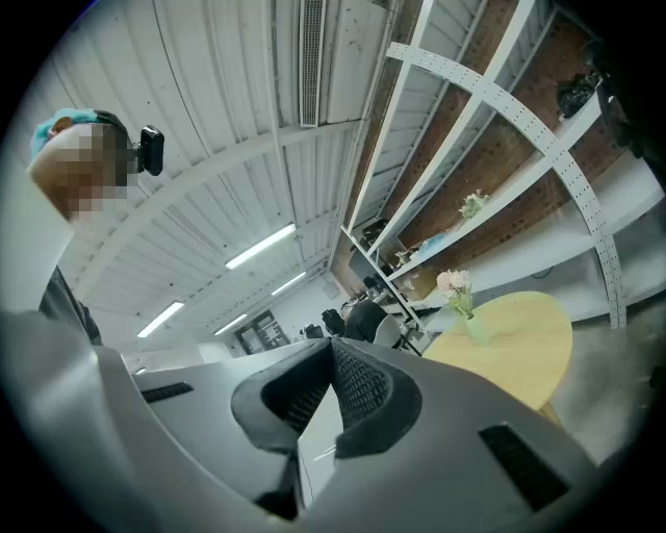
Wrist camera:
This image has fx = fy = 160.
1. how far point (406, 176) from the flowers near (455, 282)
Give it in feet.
5.4
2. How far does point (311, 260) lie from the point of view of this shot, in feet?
16.9
